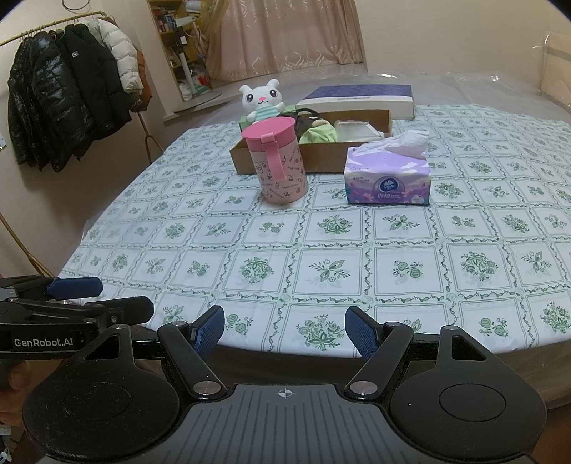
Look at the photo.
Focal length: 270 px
If the purple soft tissue pack at [389, 171] should be pushed away from the white plush cat at [264, 104], do the fingers go on its right or left side in the camera image?
Left
Placing cropped thumbnails of the white plush cat at [264, 104] and the purple soft tissue pack at [389, 171] side by side in their original left-to-right order, which would be at the right end, the white plush cat at [264, 104] or the purple soft tissue pack at [389, 171]?
The purple soft tissue pack
Sharing only one half of the picture, left or right, which half would mostly leave out the patterned cloth at [191, 237]?
Right
